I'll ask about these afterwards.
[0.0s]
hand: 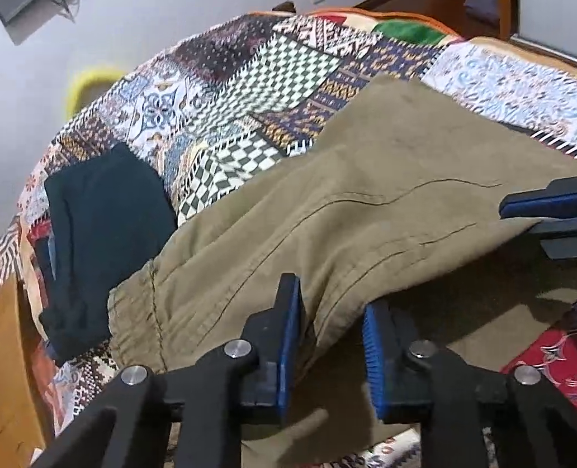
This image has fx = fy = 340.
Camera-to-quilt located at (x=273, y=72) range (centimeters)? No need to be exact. Approximately 57 centimetres.
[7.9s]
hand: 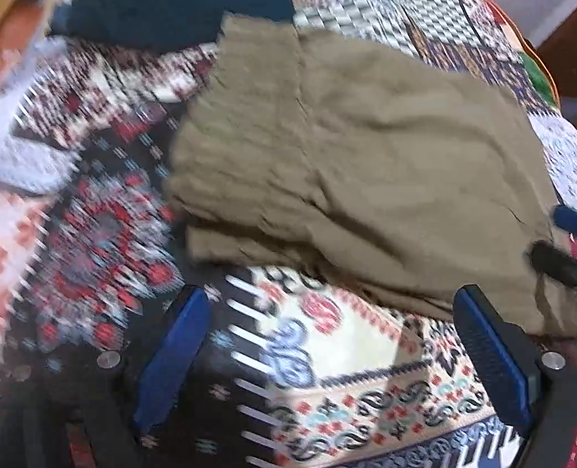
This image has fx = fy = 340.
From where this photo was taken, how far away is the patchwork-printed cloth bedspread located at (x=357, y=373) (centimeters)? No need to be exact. Roughly 12 centimetres.
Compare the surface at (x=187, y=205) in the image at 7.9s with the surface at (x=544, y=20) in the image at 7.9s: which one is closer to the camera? The surface at (x=187, y=205) in the image at 7.9s, I think.
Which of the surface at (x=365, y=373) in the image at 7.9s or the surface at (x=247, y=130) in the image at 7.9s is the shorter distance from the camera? The surface at (x=365, y=373) in the image at 7.9s is closer to the camera.
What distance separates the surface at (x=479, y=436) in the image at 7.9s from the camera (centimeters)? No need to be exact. The camera is 12 centimetres from the surface at (x=479, y=436) in the image at 7.9s.
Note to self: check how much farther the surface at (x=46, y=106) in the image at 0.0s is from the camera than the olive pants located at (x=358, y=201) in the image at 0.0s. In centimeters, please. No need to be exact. 96 centimetres farther.
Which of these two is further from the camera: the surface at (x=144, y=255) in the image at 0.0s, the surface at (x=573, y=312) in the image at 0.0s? The surface at (x=144, y=255) in the image at 0.0s is the farther one.
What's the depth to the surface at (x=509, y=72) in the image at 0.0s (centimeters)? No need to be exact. It's 30 centimetres away.
